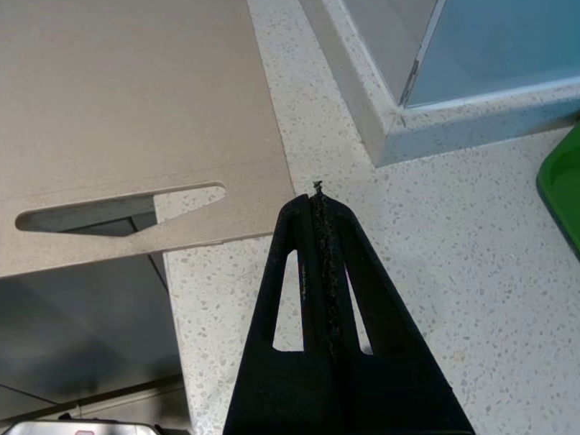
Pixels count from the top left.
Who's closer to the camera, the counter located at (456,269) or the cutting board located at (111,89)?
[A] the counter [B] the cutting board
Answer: [A]
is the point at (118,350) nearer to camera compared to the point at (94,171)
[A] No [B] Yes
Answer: [A]
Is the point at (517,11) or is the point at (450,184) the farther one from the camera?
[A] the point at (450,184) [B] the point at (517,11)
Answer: [A]
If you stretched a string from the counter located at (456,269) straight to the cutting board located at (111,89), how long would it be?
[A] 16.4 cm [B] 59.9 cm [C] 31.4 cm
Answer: [C]
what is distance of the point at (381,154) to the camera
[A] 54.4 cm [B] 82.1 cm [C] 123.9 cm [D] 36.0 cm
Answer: [D]
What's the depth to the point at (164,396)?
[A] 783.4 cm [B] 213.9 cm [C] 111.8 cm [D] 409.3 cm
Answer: [C]
